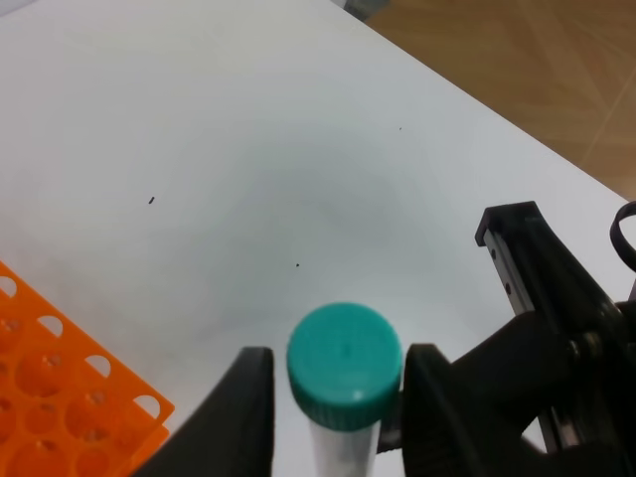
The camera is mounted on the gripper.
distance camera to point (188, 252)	14.6 inches
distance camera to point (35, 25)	18.0 inches
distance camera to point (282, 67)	19.0 inches
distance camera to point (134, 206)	15.1 inches
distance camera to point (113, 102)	16.9 inches
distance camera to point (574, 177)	18.8 inches
